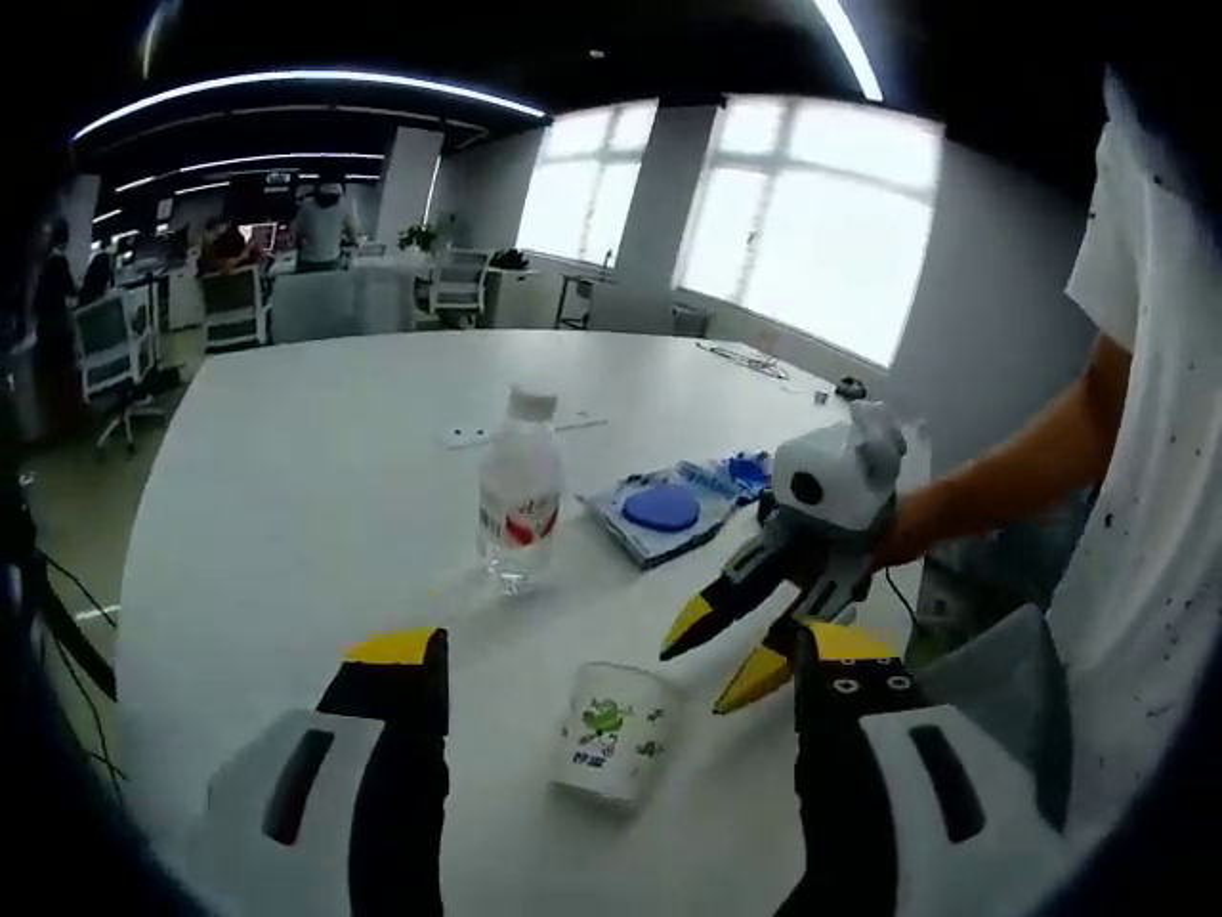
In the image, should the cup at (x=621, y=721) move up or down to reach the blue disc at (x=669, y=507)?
up

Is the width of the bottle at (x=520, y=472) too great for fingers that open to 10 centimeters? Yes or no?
no

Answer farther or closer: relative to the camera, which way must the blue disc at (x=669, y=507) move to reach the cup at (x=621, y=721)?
closer

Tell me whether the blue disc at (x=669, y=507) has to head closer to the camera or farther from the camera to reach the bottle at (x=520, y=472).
closer

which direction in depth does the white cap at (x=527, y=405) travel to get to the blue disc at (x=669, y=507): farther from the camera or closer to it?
farther

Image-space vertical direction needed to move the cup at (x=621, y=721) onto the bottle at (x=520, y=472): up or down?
up

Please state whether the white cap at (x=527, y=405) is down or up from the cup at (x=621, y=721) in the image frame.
up

